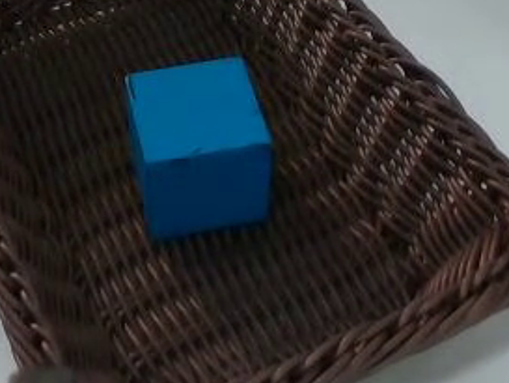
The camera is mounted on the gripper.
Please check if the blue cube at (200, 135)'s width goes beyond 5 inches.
no
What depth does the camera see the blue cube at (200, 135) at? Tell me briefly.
From the lens, the blue cube at (200, 135) is about 44.4 centimetres away.
